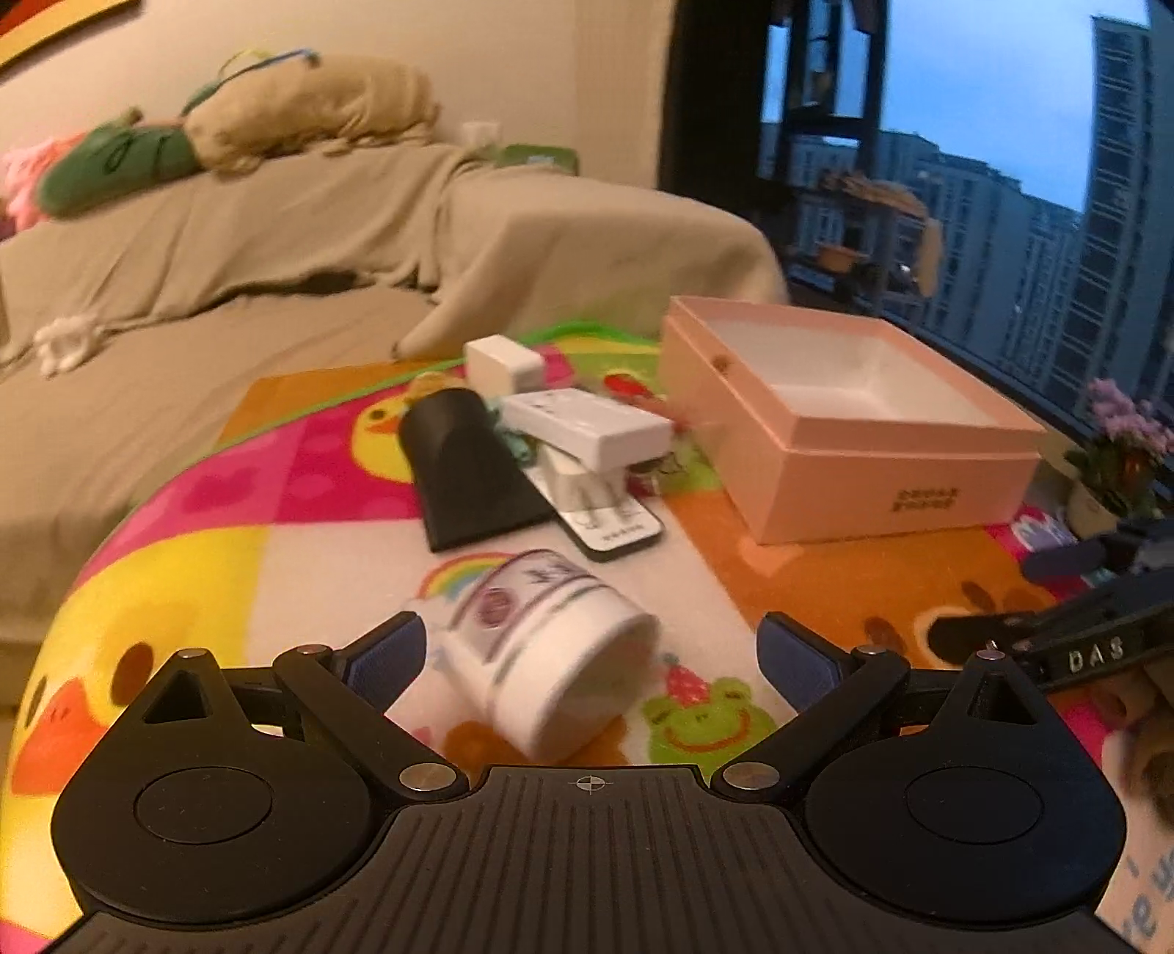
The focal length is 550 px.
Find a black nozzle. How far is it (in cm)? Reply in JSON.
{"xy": [469, 470], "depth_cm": 23.9}
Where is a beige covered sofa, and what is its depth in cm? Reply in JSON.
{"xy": [293, 242], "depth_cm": 81.9}
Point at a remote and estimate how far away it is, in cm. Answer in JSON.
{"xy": [608, 525], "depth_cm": 24.5}
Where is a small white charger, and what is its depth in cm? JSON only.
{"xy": [501, 362], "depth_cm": 30.7}
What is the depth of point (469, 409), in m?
0.25
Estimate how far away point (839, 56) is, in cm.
193.3
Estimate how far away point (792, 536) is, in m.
0.25
